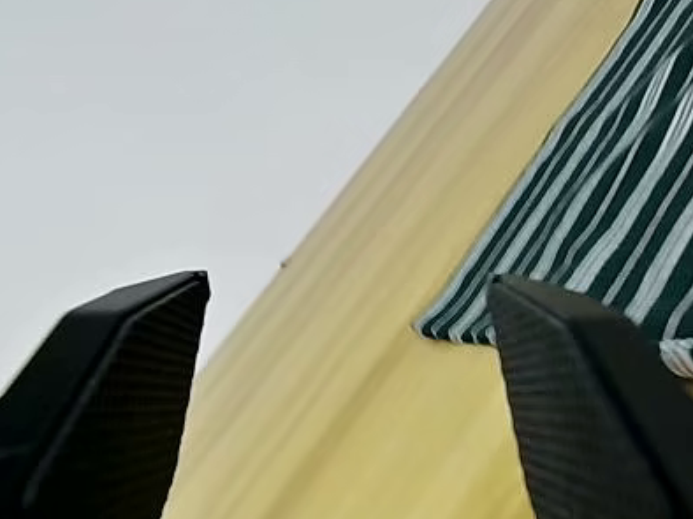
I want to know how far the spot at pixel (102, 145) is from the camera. 65.9 cm.
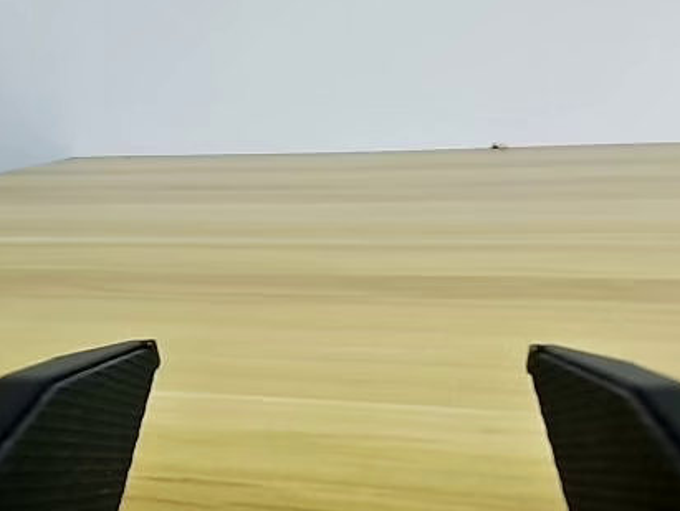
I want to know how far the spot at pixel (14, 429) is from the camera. 5.8 cm.
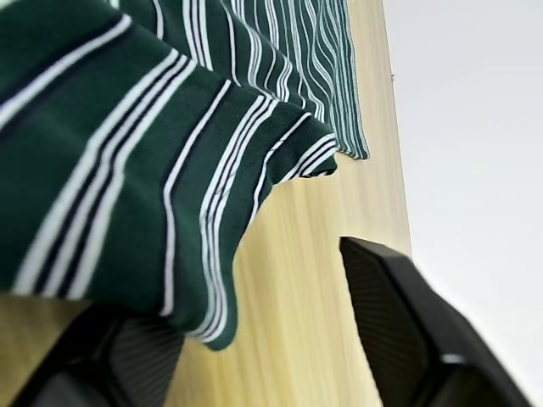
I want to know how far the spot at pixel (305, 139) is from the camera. 14.4 cm.
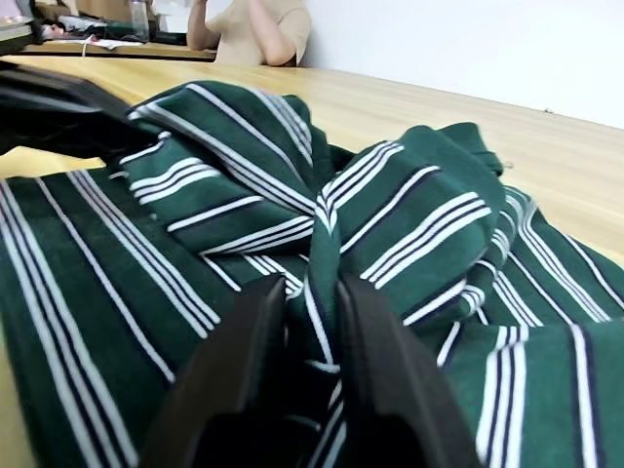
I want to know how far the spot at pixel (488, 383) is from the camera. 10.4 cm.
